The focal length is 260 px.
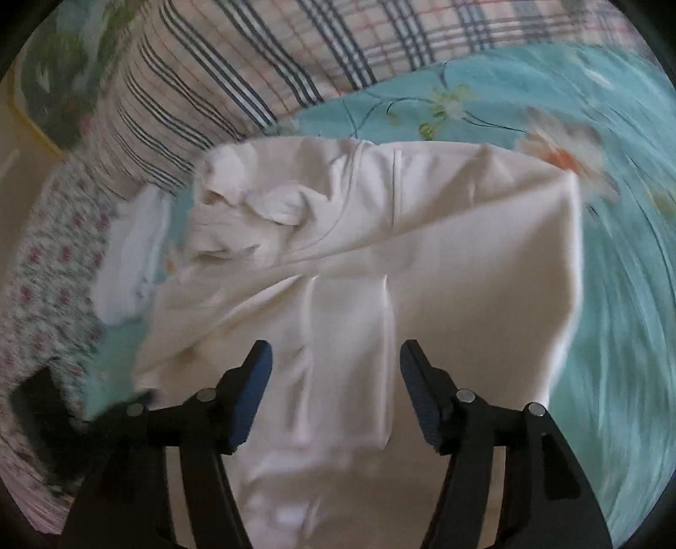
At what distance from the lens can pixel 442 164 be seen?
0.595 ft

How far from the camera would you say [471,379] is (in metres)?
0.119

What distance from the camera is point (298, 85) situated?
0.910 feet

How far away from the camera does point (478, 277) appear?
140 millimetres

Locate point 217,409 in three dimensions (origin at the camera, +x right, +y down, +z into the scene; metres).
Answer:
(-0.035, 0.038, 0.065)

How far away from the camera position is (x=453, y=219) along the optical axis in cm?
16.0

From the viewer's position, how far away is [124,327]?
1.567 ft

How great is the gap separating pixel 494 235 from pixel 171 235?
0.558m

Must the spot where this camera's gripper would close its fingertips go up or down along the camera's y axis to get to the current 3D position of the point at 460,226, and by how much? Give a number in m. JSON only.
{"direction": "up", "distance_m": 0.073}

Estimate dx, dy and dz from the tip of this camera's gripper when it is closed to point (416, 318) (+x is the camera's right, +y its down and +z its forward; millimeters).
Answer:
(49, -14, 26)

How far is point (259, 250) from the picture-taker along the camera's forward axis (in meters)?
0.271

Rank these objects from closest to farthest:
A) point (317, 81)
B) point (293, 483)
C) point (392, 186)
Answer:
point (293, 483)
point (392, 186)
point (317, 81)

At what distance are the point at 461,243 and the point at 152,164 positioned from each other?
60.7 centimetres

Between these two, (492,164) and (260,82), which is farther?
(260,82)

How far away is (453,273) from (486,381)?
6.9 centimetres

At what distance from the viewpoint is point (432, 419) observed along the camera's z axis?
0.229 ft

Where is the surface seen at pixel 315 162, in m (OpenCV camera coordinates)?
(-0.021, -0.121, 0.246)

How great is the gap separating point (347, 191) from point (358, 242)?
0.156 feet

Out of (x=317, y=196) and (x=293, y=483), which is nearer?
(x=293, y=483)

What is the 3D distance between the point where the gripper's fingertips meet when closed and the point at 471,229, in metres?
0.114

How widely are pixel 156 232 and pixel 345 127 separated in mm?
498

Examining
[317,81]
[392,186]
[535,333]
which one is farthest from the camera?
[317,81]

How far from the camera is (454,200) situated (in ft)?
0.563

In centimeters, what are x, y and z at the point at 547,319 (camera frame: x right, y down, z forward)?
(10.8, 1.9, 10.0)

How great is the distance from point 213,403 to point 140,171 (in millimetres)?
640

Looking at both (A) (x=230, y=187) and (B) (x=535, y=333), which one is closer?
(B) (x=535, y=333)

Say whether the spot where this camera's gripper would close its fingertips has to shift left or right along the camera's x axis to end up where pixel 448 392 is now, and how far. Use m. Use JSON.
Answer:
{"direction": "right", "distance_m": 0.036}
